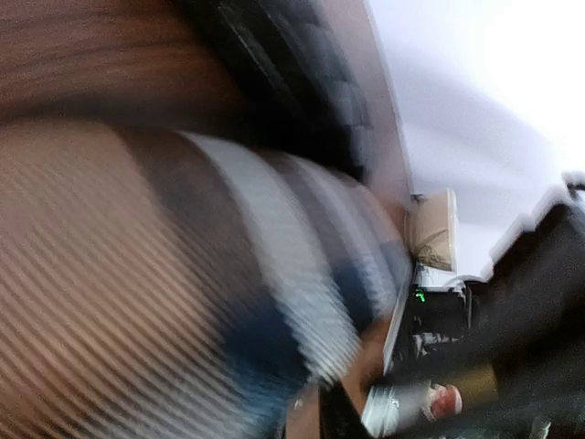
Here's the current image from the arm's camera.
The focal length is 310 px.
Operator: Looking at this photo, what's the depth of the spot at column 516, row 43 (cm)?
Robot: 31.8 cm.
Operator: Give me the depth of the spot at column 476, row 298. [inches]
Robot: 13.0 in.
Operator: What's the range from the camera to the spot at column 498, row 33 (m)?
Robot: 0.323 m.
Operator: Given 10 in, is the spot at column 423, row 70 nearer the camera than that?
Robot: Nope.
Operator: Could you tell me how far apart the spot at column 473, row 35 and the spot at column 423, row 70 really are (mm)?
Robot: 100 mm.
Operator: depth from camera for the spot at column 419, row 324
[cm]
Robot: 36.1 cm.
